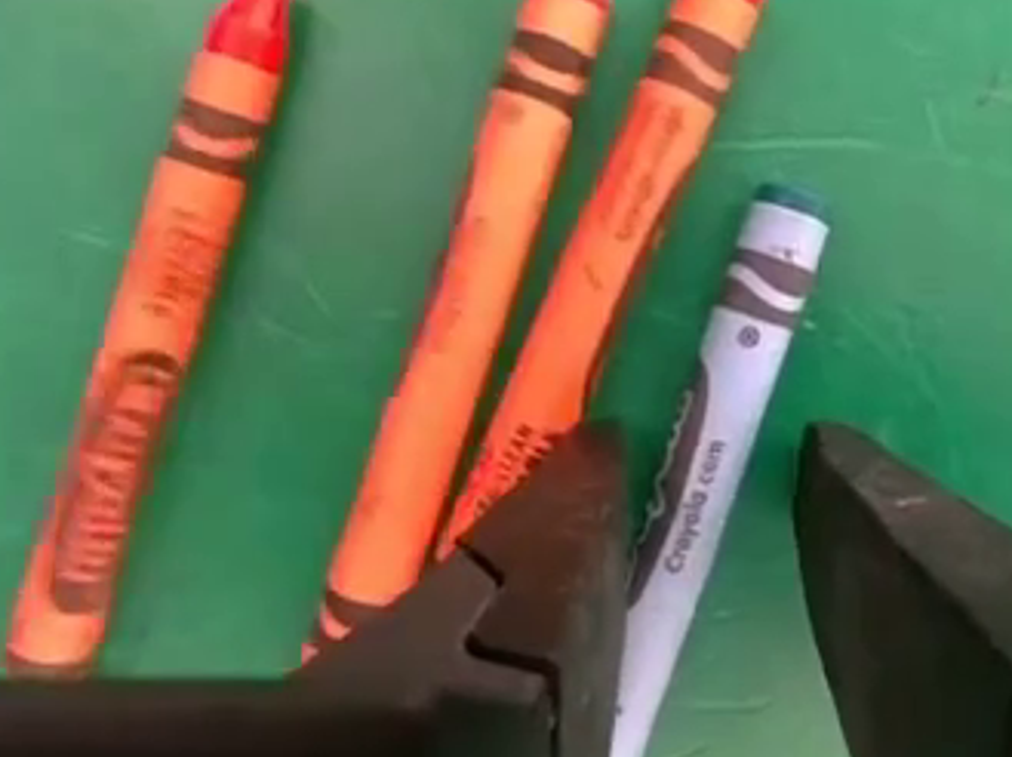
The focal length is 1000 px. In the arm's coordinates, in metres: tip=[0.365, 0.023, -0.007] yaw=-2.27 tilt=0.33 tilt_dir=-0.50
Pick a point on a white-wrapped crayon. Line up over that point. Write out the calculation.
White-wrapped crayon: at (702, 450)
Going straight down, the gripper lands at: (737, 470)
Offset right in the image ≈ -0.003 m
Offset up in the image ≈ 0.004 m
Image right, in the arm's axes = (cos(yaw), sin(yaw)) = (cos(-2.27), sin(-2.27)) = (-0.644, -0.765)
Image up, in the arm's axes = (-sin(yaw), cos(yaw)) = (0.765, -0.644)
Move = offset right × image right + offset up × image up = -0.003 × (-0.644, -0.765) + 0.004 × (0.765, -0.644) = (0.005, 0.000) m
Goal = tip + move = (0.365, 0.023) + (0.005, 0.000) = (0.370, 0.023) m
Distance to move = √(0.005² + 0.000²) = 0.005 m
Already lined up (within 0.02 m)? 0.005 < 0.02, so yes
